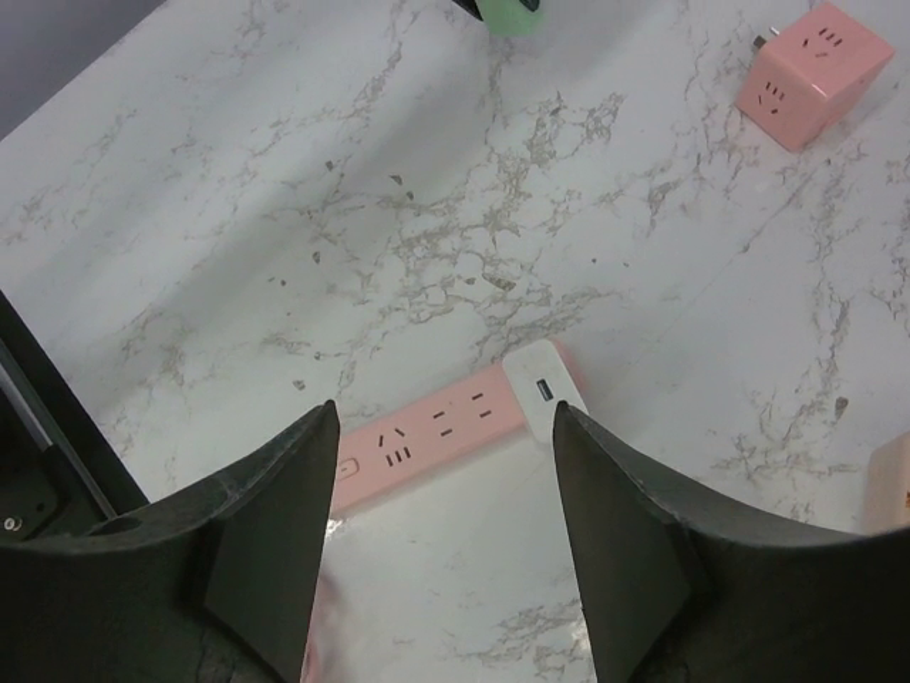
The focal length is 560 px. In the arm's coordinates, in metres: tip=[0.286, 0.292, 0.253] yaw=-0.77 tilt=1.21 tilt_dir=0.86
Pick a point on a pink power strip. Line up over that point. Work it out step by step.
Pink power strip: pixel (450, 430)
Spot straight below the gripper: (503, 491)
Error right in the image ~ -0.032 m
Error up in the image ~ 0.036 m
Image right, in the arm's axes = (cos(yaw), sin(yaw)) = (cos(-0.77), sin(-0.77)) = (0.718, -0.696)
Image up, in the arm's axes = (-sin(yaw), cos(yaw)) = (0.696, 0.718)
Move = error right * image right + error up * image up = -0.032 * (0.718, -0.696) + 0.036 * (0.696, 0.718) = (0.002, 0.048) m
New position = tip + move = (0.286, 0.292) + (0.002, 0.048) = (0.288, 0.340) m
Length of the move = sqrt(0.002**2 + 0.048**2) = 0.048 m
Lined up before moving (within 0.02 m)? 0.048 >= 0.02, so no
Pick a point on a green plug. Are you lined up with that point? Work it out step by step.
Green plug: pixel (514, 24)
Spot straight below the gripper: (503, 491)
Error right in the image ~ 0.024 m
Error up in the image ~ 0.327 m
Image right, in the arm's axes = (cos(yaw), sin(yaw)) = (cos(-0.77), sin(-0.77)) = (0.718, -0.696)
Image up, in the arm's axes = (-sin(yaw), cos(yaw)) = (0.696, 0.718)
Move = error right * image right + error up * image up = 0.024 * (0.718, -0.696) + 0.327 * (0.696, 0.718) = (0.245, 0.218) m
New position = tip + move = (0.286, 0.292) + (0.245, 0.218) = (0.531, 0.510) m
Length of the move = sqrt(0.245**2 + 0.218**2) = 0.328 m
Lined up (within 0.02 m)? 0.328 >= 0.02, so no
